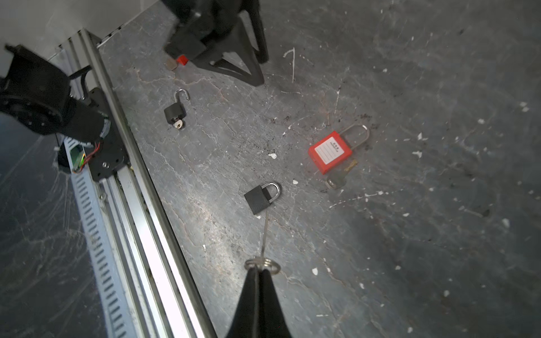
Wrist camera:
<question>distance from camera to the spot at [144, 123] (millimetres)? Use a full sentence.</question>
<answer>The spot at [144, 123] lies at roughly 366 mm from the camera.</answer>
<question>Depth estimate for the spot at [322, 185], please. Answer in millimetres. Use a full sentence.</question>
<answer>From where the picture was taken, the spot at [322, 185] is about 272 mm away.</answer>
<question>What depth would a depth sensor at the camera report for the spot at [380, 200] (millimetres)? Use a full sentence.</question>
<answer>The spot at [380, 200] appears at a camera distance of 252 mm.</answer>
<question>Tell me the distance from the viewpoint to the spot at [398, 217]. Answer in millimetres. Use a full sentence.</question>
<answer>From the look of it, the spot at [398, 217] is 243 mm from the camera.</answer>
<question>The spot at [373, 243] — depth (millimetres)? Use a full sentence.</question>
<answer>The spot at [373, 243] lies at roughly 241 mm from the camera.</answer>
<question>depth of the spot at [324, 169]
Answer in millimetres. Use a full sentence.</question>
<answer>From the lens, the spot at [324, 169] is about 257 mm away.</answer>
